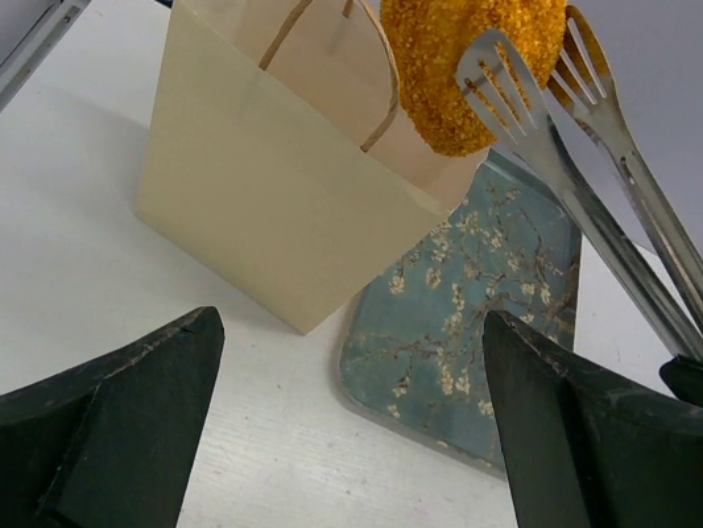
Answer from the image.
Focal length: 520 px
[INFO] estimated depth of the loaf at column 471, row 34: 248 mm
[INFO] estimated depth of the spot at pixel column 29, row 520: 70 mm
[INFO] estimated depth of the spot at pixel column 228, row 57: 311 mm
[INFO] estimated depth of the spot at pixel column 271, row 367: 520 mm
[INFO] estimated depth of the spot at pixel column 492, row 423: 600 mm
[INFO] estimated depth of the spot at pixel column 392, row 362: 574 mm
